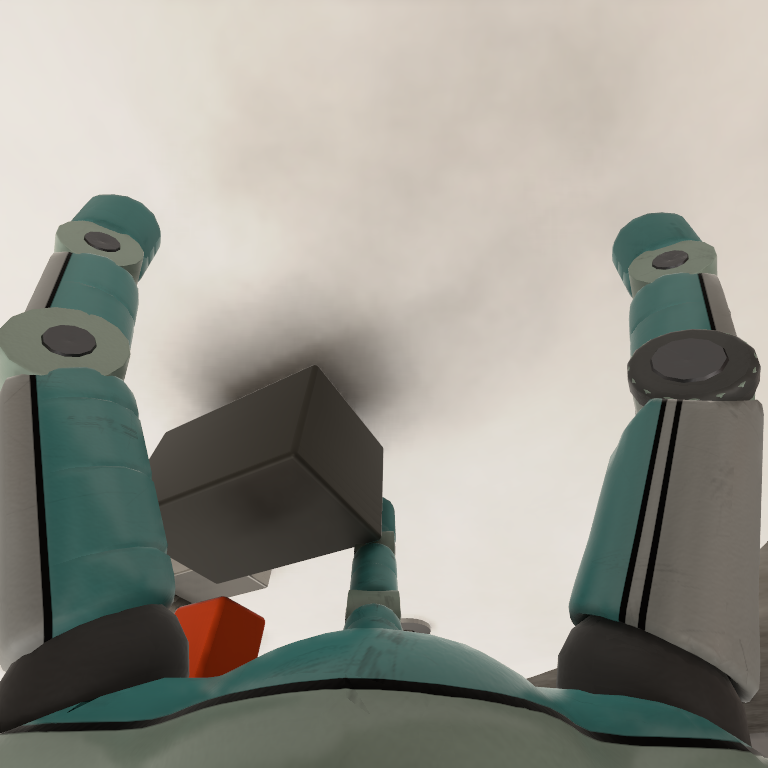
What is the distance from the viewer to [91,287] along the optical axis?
0.08m

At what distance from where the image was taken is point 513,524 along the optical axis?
0.932ft

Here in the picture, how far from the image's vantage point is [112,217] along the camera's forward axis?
94mm

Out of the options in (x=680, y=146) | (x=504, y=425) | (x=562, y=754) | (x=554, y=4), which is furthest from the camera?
(x=504, y=425)

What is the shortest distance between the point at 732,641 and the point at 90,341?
99 mm

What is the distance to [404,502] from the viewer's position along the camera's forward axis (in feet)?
0.88

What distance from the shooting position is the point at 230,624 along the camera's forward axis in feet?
0.40

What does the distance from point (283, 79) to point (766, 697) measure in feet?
16.46

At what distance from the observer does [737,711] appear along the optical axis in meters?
0.04

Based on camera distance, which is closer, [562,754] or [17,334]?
[562,754]

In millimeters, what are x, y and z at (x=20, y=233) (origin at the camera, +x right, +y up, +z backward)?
(-145, 60, -157)

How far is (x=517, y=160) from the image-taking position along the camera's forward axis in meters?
0.14

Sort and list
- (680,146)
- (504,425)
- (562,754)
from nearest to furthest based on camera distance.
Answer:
(562,754)
(680,146)
(504,425)

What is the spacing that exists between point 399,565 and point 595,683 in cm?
30.5

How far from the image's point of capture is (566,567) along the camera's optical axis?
0.32 meters

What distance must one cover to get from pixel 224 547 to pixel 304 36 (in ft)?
0.60

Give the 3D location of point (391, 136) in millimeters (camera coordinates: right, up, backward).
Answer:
(3, 85, -134)

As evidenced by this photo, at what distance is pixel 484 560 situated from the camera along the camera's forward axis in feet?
1.04

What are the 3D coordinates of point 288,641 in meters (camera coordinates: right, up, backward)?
(-0.107, -0.289, -0.441)

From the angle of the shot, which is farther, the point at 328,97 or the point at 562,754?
the point at 328,97

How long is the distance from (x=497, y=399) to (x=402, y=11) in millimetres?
160

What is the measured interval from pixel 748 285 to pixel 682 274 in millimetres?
125
